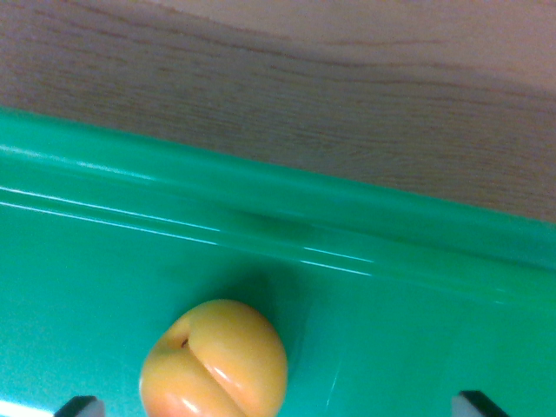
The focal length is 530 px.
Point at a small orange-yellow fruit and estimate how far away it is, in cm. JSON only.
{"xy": [217, 365], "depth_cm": 21.1}
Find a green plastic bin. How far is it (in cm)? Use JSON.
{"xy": [404, 300], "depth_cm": 26.5}
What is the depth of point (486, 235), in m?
0.138
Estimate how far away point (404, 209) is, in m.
0.136
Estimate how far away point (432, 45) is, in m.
0.265
